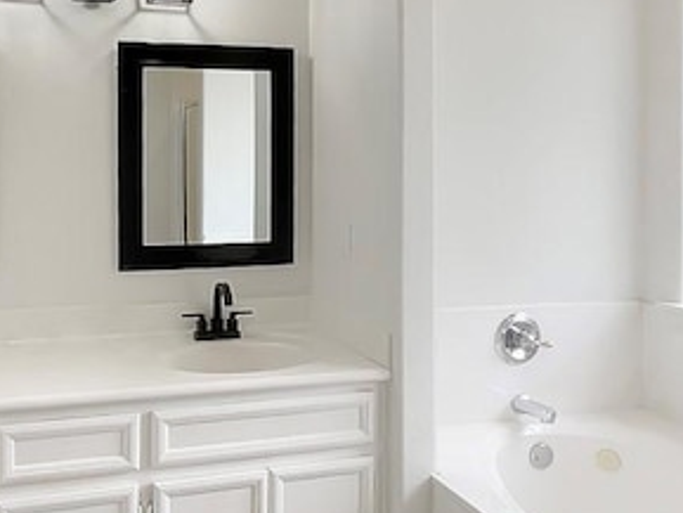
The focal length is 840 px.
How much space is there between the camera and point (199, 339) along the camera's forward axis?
106 inches

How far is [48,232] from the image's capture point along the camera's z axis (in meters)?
2.58

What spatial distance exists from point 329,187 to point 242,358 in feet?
2.05

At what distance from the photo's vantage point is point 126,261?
2.67m

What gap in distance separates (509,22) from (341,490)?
5.35 feet

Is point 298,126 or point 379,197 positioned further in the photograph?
point 298,126

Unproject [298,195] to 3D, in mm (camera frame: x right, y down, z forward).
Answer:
(-156, -208, 2927)

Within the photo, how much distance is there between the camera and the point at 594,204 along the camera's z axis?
122 inches

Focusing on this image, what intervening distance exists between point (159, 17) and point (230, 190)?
0.60 meters

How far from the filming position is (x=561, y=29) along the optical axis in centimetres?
304

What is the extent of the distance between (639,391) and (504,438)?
698 millimetres

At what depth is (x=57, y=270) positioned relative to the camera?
259 cm

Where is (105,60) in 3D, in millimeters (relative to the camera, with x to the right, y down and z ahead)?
(-758, -625, 2645)

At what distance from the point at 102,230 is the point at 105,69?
0.51m

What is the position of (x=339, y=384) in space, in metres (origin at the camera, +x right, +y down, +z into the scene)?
(-0.01, 0.36, 2.35)

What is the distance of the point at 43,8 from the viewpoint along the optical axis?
8.41ft

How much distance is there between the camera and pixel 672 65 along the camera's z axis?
3.09 metres

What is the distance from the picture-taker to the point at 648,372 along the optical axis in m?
3.16

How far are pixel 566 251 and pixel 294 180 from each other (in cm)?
97

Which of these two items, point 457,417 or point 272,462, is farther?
point 457,417
